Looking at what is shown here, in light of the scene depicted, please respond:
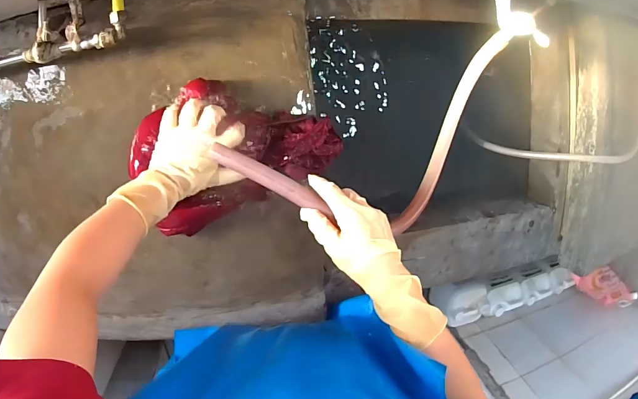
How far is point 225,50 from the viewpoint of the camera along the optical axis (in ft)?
1.77

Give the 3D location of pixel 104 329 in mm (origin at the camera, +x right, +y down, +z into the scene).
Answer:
(-375, 253, 594)

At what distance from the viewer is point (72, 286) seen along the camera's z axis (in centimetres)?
26.9

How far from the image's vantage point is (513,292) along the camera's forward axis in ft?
4.78

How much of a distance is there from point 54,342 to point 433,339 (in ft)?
1.19

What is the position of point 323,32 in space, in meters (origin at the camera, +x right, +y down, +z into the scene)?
(0.018, -0.321, 0.694)

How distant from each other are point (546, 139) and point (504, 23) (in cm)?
48.6

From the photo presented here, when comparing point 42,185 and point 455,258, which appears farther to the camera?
point 455,258

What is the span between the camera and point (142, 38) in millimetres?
500

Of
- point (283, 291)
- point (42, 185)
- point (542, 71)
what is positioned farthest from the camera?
point (542, 71)

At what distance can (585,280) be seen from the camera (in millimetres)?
1413

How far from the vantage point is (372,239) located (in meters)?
0.41

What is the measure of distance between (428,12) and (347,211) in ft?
1.50

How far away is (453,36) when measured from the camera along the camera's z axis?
2.388 ft

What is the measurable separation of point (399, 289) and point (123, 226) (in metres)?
0.31

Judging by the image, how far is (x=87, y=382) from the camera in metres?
0.21

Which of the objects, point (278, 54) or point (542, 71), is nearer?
point (278, 54)

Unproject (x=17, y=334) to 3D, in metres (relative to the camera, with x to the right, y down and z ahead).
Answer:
(-0.215, 0.113, 0.209)

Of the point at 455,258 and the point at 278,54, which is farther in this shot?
the point at 455,258

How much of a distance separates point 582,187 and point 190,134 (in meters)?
0.84

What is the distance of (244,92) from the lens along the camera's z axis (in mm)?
573

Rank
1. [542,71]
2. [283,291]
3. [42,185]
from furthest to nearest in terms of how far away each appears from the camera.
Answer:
[542,71]
[283,291]
[42,185]

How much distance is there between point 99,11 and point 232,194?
1.177ft
